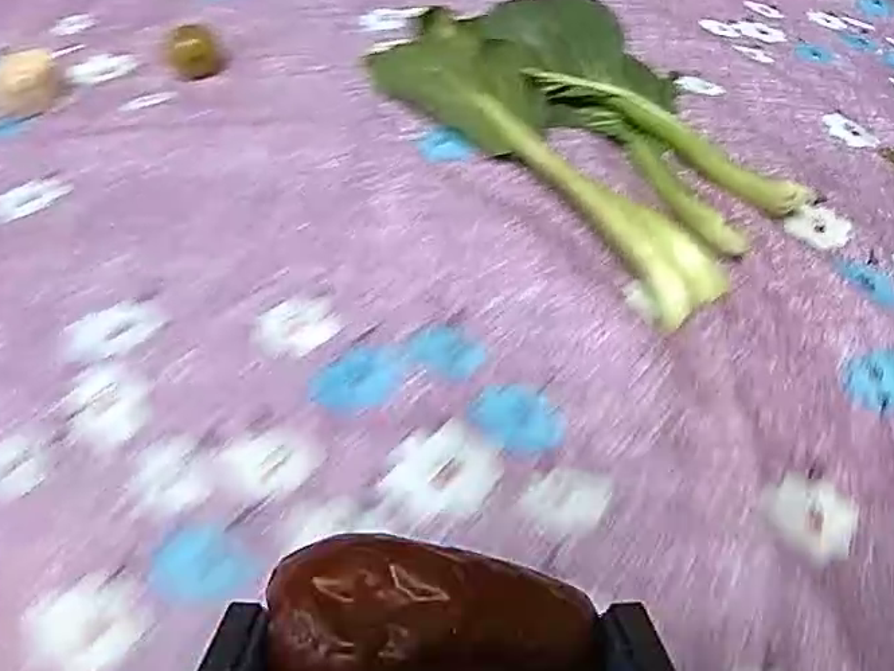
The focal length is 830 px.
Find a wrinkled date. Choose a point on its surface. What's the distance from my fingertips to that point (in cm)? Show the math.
Where the fingertips would meet: pixel (436, 623), depth ≈ 13.1 cm
Wrinkled date: pixel (390, 639), depth ≈ 10.2 cm
Forward = object depth - fingertip depth = 10.2 - 13.1 = -2.9 cm
Right of the fingertips ≈ -0.6 cm
Down from the fingertips ≈ -0.6 cm
Distance = √(forward² + right² + down²) = √((-2.9)² + (-0.6)² + (-0.6)²) = 3.0 cm
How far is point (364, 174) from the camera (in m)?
0.27
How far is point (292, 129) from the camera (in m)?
0.29
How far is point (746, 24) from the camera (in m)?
0.37
